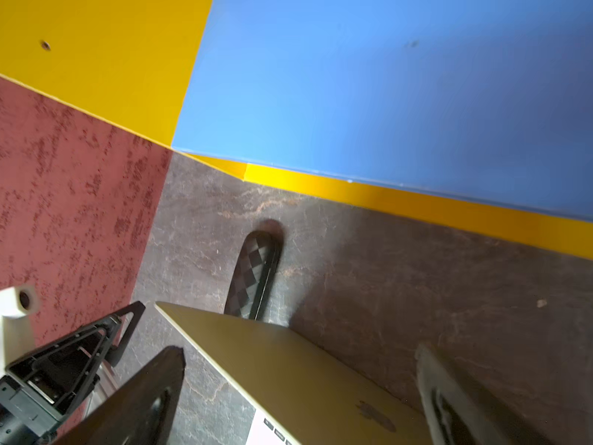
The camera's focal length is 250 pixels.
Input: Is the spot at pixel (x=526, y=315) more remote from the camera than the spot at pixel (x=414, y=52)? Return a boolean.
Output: True
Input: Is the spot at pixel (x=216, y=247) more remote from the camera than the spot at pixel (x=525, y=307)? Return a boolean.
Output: True
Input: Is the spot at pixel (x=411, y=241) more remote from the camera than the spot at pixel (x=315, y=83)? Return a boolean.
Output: True
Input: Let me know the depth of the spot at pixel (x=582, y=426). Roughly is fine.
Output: That's 204 millimeters.
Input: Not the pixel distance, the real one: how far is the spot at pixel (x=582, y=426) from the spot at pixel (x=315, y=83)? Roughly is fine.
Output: approx 340 millimeters
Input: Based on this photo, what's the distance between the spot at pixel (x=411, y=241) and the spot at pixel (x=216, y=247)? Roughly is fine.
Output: Approximately 326 millimeters.
